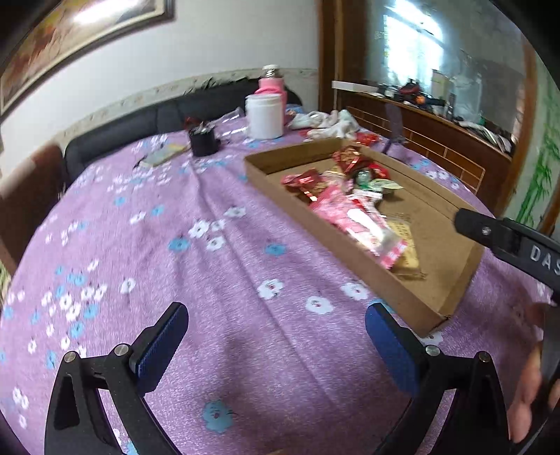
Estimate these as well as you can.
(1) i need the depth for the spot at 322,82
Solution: Somewhere near 131.1 centimeters.
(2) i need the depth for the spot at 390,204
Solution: Somewhere near 25.9 centimeters.
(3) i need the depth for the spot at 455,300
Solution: Somewhere near 12.0 centimeters.
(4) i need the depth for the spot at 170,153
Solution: Somewhere near 43.2 centimeters.
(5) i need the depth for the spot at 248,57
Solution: Somewhere near 122.4 centimeters.
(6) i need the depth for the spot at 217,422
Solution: Somewhere near 9.8 centimeters.
